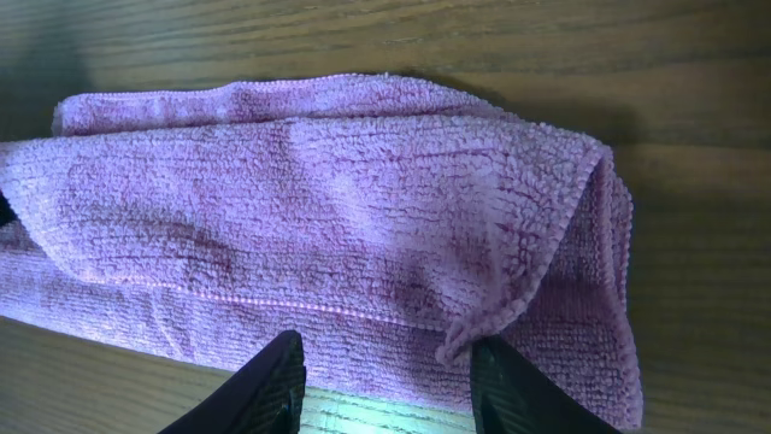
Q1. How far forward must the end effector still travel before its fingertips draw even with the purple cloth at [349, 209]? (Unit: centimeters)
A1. 4.9 cm

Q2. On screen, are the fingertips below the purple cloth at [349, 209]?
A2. yes

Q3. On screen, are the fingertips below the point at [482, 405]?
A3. no

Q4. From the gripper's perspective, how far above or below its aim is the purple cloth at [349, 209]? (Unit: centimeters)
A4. up by 1.8 cm

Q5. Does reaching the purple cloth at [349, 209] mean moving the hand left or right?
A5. left

